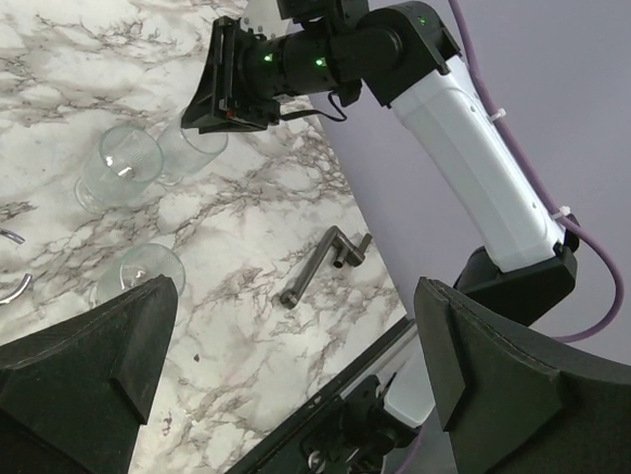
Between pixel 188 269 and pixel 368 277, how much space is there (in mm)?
374

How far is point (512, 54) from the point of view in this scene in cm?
65.4

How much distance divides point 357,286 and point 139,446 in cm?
45.1

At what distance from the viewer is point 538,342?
88 millimetres

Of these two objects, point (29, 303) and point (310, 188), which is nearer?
point (29, 303)

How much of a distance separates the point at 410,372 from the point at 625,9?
55.0 cm

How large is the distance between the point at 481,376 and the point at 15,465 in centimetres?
9.3

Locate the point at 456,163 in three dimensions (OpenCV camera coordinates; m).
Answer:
(0.116, -0.060, 0.347)

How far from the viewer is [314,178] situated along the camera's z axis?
80.9 cm

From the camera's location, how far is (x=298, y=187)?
2.535ft

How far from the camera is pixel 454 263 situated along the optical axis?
81.2 cm

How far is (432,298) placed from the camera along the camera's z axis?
13.4 cm

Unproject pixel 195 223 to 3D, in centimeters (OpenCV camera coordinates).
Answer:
(-17.0, -1.8, 60.2)

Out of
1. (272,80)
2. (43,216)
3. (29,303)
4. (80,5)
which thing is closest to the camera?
(272,80)

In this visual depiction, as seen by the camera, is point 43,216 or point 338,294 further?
point 338,294

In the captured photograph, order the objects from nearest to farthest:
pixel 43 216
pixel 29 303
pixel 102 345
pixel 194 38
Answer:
pixel 102 345
pixel 29 303
pixel 43 216
pixel 194 38

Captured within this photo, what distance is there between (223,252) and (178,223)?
0.078m

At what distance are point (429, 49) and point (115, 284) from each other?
385 mm

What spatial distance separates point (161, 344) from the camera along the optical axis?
13.6 centimetres

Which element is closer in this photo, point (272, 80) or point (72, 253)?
point (272, 80)

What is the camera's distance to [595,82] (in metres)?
0.596

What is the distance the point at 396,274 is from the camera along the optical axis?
896mm

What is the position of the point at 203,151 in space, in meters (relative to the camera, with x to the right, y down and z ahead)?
(-0.136, -0.104, 0.513)
